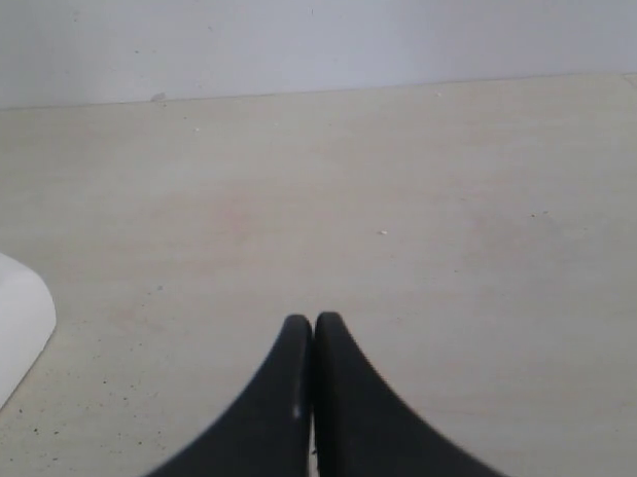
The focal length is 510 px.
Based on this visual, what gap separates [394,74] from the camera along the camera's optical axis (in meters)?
0.661

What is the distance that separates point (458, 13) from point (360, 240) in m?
0.352

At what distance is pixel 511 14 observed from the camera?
61.2 cm

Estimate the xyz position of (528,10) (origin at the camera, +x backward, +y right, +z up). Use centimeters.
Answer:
(-60.9, 25.4, 27.6)

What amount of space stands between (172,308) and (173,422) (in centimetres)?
9.5

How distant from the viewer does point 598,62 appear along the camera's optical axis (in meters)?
0.655

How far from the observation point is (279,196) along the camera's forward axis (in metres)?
0.492

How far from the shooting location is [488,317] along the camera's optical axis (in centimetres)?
36.2

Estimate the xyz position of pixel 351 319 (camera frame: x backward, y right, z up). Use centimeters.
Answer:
(-36.7, 2.4, -5.8)

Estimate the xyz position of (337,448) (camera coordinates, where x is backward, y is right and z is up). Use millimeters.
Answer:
(-69, 2, -28)

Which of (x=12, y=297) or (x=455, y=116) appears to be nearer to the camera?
(x=12, y=297)

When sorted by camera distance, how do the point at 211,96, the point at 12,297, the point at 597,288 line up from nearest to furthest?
the point at 12,297, the point at 597,288, the point at 211,96

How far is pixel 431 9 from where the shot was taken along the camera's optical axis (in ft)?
1.990

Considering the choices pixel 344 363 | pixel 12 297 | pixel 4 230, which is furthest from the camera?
pixel 4 230

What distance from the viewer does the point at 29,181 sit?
1.777 feet

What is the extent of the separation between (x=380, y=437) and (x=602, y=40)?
2.358 ft

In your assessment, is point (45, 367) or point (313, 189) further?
point (313, 189)

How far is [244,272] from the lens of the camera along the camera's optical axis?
0.411 metres

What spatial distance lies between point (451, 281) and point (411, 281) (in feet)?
0.099

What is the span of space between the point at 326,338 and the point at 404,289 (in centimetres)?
29.3

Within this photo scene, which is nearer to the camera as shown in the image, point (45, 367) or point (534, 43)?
point (45, 367)

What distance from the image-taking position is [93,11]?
1.979 feet

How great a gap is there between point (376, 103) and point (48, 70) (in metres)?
0.427
